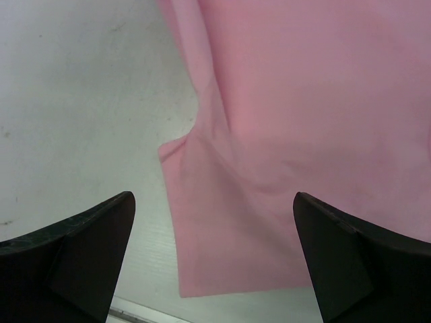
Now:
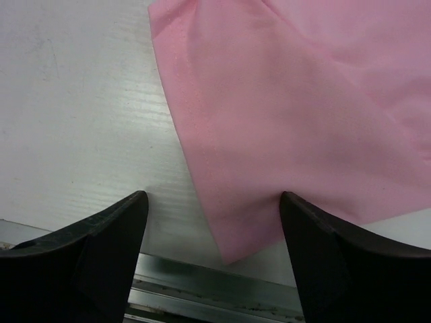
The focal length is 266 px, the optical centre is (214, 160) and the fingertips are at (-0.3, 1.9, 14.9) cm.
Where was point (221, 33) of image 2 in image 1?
[197, 164]
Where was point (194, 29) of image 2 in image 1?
[183, 160]
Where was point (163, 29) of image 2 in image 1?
[167, 158]
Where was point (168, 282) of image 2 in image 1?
out of view
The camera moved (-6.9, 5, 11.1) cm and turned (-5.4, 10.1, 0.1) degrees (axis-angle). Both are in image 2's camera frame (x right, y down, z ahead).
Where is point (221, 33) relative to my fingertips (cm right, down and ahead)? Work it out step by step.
Same point in image 1: (197, 164)
Lens distortion: small
With the camera's turn undone = (197, 164) rotated by (5.4, -10.1, -0.1) degrees = (149, 139)
Parallax in y = 139 - 33 = 106 px
Pixels from centre = 139 - 160 = -21 px
Depth = (focal length * move down - pixels from centre * move ahead) / parallax = (266 * 5 - (-21) * 11.1) / 106 = (1330 - (-233.1)) / 106 = 1563.1 / 106 = 14.7 cm
Right of the camera = (x - centre x) * depth / focal length = (221 - 214) * 14.7 / 266 = 0.4 cm
Down from the camera = (y - centre y) * depth / focal length = (33 - 160) * 14.7 / 266 = -7.0 cm
Offset = (right, down, depth) - fingertips = (0.4, -7.0, 14.7) - (-0.3, 1.9, 14.9) = (0.7, -8.9, -0.2) cm
If I closed now, would that point be between the fingertips? no
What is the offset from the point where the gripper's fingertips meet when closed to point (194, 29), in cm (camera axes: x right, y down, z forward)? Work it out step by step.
Same point in image 1: (183, 160)
Lens distortion: small
With the camera's turn undone = (183, 160) rotated by (5.4, -10.1, -0.1) degrees = (134, 134)
Parallax in y = 134 - 29 = 105 px
Pixels from centre = 134 - 160 = -26 px
Depth = (focal length * move down - pixels from centre * move ahead) / parallax = (266 * 5 - (-26) * 11.1) / 105 = (1330 - (-288.6)) / 105 = 1618.6 / 105 = 15.4 cm
Right of the camera = (x - centre x) * depth / focal length = (194 - 214) * 15.4 / 266 = -1.2 cm
Down from the camera = (y - centre y) * depth / focal length = (29 - 160) * 15.4 / 266 = -7.6 cm
Offset = (right, down, depth) - fingertips = (-1.2, -7.6, 15.4) - (-0.3, 1.9, 14.9) = (-0.9, -9.5, 0.5) cm
If I closed now, would that point be between the fingertips? no
